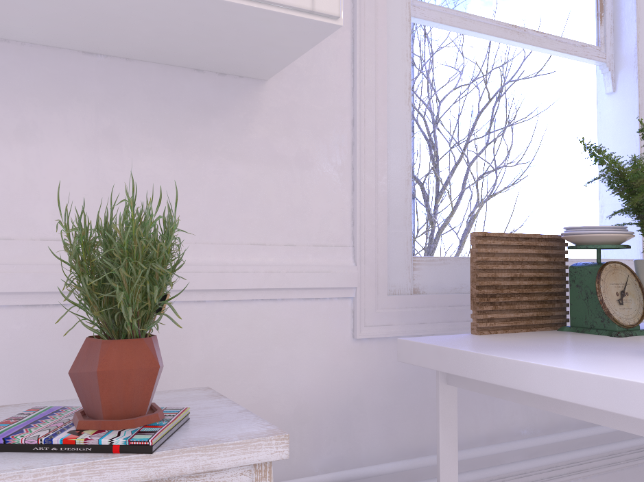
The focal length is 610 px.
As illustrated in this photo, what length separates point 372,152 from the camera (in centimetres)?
163

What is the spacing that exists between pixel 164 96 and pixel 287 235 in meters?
0.44

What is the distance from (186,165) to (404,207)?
2.09 feet

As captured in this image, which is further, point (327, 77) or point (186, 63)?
point (327, 77)

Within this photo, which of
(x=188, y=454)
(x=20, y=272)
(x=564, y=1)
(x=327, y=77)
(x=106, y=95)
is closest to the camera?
(x=188, y=454)

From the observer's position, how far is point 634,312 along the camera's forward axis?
4.56 ft

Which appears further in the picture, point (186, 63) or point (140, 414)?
point (186, 63)

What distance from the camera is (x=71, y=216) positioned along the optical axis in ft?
4.23

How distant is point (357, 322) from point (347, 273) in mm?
130

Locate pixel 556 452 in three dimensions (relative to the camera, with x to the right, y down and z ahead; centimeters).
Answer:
(74, 67, 191)

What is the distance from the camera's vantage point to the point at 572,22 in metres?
2.24

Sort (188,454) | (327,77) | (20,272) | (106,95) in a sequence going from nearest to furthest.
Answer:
(188,454) → (20,272) → (106,95) → (327,77)

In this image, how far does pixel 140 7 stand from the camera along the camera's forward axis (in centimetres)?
109

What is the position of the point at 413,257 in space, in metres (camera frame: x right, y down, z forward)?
(0.26, 0.05, 1.73)

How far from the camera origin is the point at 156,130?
1.38 metres

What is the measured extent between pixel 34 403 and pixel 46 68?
682mm

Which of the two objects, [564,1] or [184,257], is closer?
[184,257]

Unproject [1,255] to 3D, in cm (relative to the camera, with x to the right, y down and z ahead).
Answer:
(-64, 3, 122)

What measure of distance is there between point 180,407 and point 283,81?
0.88 meters

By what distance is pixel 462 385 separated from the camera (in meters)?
1.27

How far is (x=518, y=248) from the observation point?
1.45m

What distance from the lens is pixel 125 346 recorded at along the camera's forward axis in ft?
2.76

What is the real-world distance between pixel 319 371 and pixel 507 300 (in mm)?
495
